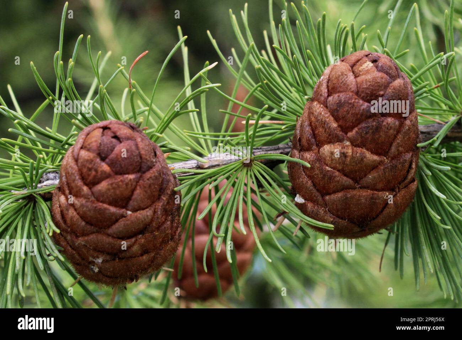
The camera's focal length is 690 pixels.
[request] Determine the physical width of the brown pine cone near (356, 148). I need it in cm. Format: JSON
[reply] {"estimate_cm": 2.2}
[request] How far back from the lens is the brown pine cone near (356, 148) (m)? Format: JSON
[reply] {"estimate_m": 0.117}
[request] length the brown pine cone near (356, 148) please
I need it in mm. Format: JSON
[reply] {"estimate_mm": 32}
